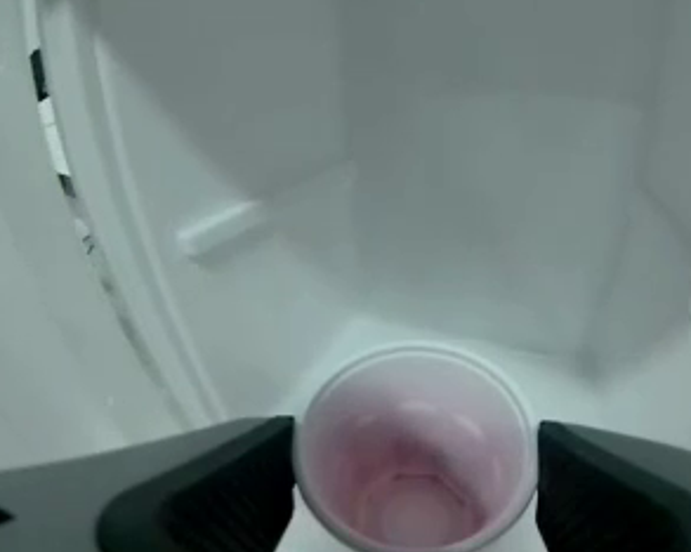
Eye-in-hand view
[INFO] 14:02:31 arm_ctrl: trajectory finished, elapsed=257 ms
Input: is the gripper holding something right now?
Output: Yes, it is.
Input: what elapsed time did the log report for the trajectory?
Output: The log reported an elapsed time of 257 ms.
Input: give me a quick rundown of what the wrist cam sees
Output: Two dark gripper fingers are holding a translucent pinkish cup at the bottom of the view. Behind it is a pale, smooth interior with a short raised ledge on the left wall and a curved edge running down the left side.
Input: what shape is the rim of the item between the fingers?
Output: Round, like a circle.
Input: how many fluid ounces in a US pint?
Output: 16 fluid ounces
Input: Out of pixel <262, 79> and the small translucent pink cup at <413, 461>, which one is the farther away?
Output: pixel <262, 79>
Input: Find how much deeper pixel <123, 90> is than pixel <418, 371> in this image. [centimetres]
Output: 3.5 centimetres
